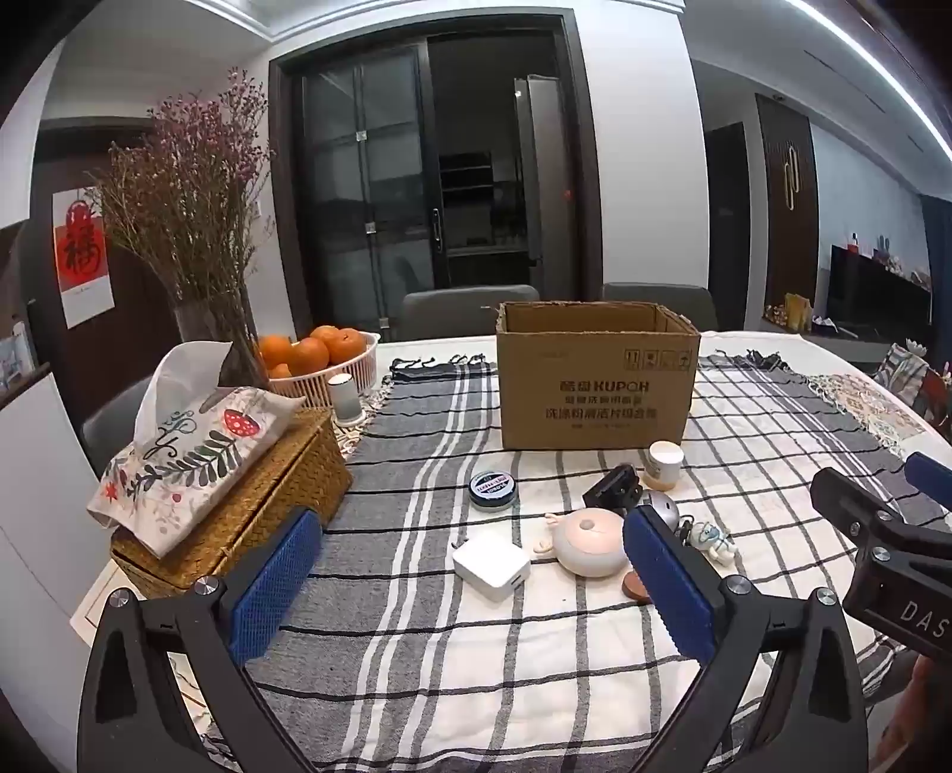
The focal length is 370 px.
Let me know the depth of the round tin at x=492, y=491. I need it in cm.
The round tin at x=492, y=491 sits about 35.8 centimeters away.
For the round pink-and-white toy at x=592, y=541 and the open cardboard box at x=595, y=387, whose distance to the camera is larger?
The open cardboard box, it's more distant.
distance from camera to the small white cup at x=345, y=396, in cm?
52.2 centimeters from the camera.
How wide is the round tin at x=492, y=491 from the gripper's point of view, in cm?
Approximately 4.9 centimeters.
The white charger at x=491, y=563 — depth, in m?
It's about 0.272 meters away.
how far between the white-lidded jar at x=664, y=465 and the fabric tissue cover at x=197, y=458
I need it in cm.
I get 43.2 centimeters.
